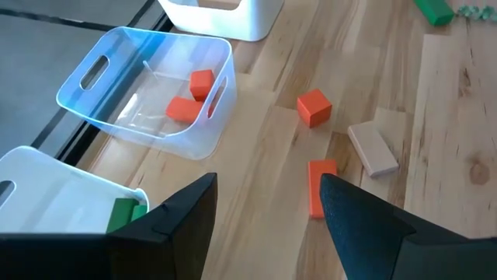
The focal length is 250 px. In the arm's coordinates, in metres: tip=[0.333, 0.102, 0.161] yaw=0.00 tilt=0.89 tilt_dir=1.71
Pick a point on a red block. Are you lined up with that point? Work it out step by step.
Red block: pixel (313, 103)
Spot straight below the gripper: (289, 245)
Offset right in the picture: about 0.041 m
Offset up in the picture: about 0.150 m
Picture right, in the arm's axes = (cos(yaw), sin(yaw)) = (cos(0.00), sin(0.00)) = (1.000, 0.000)
Picture up, in the arm's axes = (-sin(yaw), cos(yaw)) = (0.000, 1.000)
Move = offset right * picture right + offset up * picture up = 0.041 * (1.000, 0.000) + 0.150 * (0.000, 1.000) = (0.041, 0.150) m
Goal = tip + move = (0.333, 0.102) + (0.041, 0.150) = (0.374, 0.252) m
Distance to move = sqrt(0.041^2 + 0.150^2) = 0.156 m
Lined up (within 0.02 m)? 0.156 >= 0.02, so no
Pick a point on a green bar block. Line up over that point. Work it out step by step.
Green bar block: pixel (437, 11)
Spot straight below the gripper: (289, 245)
Offset right in the picture: about 0.235 m
Offset up in the picture: about 0.300 m
Picture right, in the arm's axes = (cos(yaw), sin(yaw)) = (cos(0.00), sin(0.00)) = (1.000, 0.000)
Picture up, in the arm's axes = (-sin(yaw), cos(yaw)) = (0.000, 1.000)
Move = offset right * picture right + offset up * picture up = 0.235 * (1.000, 0.000) + 0.300 * (0.000, 1.000) = (0.235, 0.300) m
Goal = tip + move = (0.333, 0.102) + (0.235, 0.300) = (0.568, 0.402) m
Distance to move = sqrt(0.235^2 + 0.300^2) = 0.381 m
Lined up to begin with (within 0.02 m)? 0.381 >= 0.02, so no
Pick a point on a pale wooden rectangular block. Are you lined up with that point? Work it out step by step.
Pale wooden rectangular block: pixel (378, 160)
Spot straight below the gripper: (289, 245)
Offset right in the picture: about 0.102 m
Offset up in the picture: about 0.079 m
Picture right, in the arm's axes = (cos(yaw), sin(yaw)) = (cos(0.00), sin(0.00)) = (1.000, 0.000)
Picture up, in the arm's axes = (-sin(yaw), cos(yaw)) = (0.000, 1.000)
Move = offset right * picture right + offset up * picture up = 0.102 * (1.000, 0.000) + 0.079 * (0.000, 1.000) = (0.102, 0.079) m
Goal = tip + move = (0.333, 0.102) + (0.102, 0.079) = (0.435, 0.181) m
Distance to move = sqrt(0.102^2 + 0.079^2) = 0.129 m
Lined up (within 0.02 m)? 0.129 >= 0.02, so no
